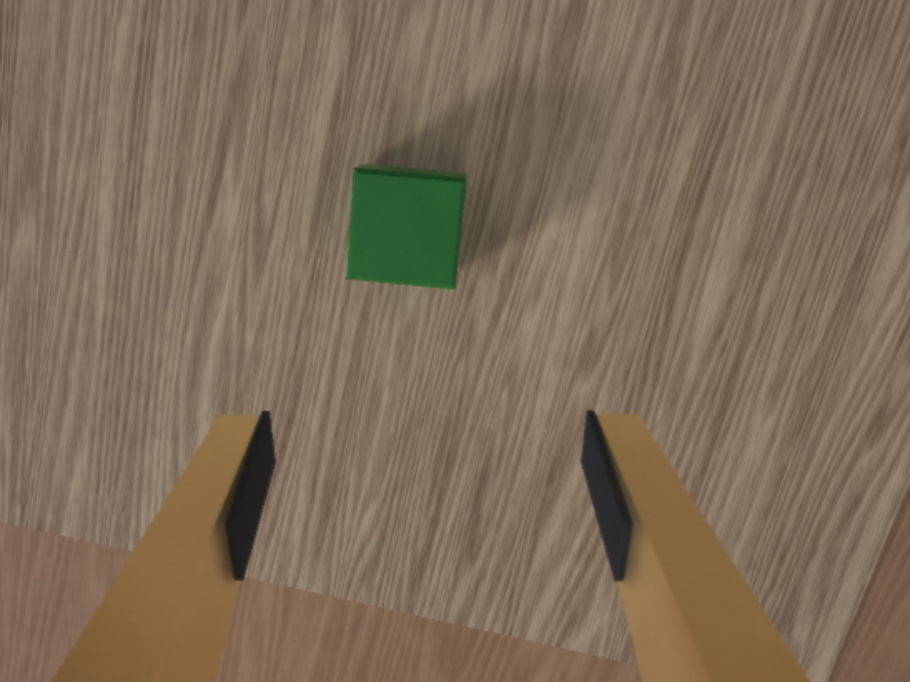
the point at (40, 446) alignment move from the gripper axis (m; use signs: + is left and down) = [0.159, 0.117]
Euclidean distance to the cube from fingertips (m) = 0.129
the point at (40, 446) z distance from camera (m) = 0.315
